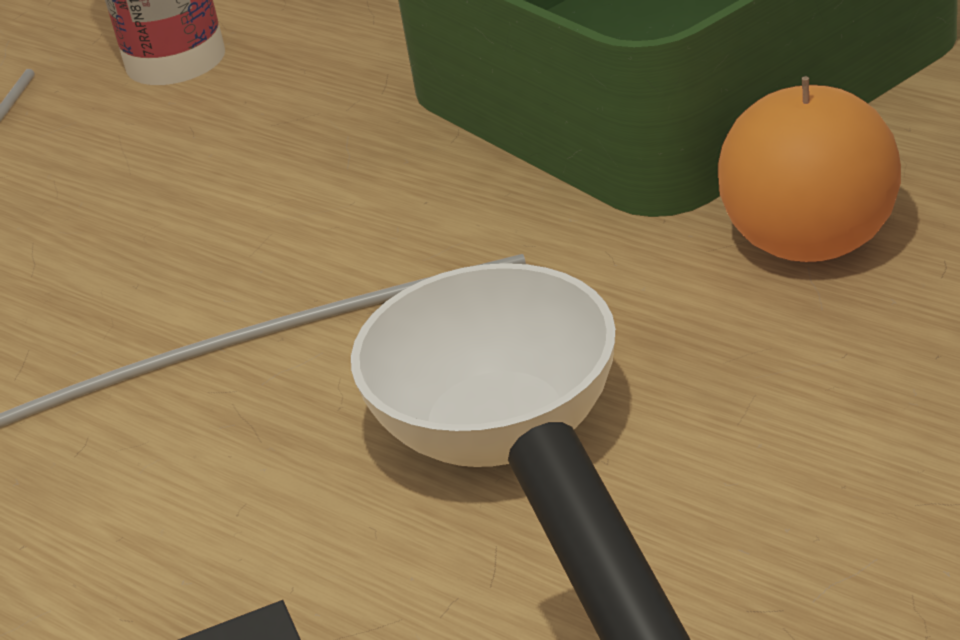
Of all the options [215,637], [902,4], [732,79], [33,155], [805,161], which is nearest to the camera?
[215,637]

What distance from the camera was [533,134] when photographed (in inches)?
30.32

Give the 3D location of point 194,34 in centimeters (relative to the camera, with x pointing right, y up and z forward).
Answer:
(-13.7, 13.7, 87.7)

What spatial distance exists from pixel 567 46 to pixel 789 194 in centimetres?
11.4

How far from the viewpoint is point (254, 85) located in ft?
2.866

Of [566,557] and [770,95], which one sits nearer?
[566,557]

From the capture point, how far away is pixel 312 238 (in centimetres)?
76.2

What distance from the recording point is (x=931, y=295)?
0.675 meters

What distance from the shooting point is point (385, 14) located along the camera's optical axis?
0.912 metres

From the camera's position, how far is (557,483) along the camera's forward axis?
0.517 m

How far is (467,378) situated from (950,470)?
0.574 ft

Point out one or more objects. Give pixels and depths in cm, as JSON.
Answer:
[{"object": "bowl", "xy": [483, 359], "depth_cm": 67.0}]

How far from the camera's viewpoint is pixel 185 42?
87.6cm

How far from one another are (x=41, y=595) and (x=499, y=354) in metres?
0.183

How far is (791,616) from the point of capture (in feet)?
1.838

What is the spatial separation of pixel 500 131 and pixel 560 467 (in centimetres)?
29.7

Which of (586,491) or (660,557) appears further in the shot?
(660,557)

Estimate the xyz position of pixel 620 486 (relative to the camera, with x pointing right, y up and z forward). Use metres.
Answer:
(0.047, -0.056, 0.617)
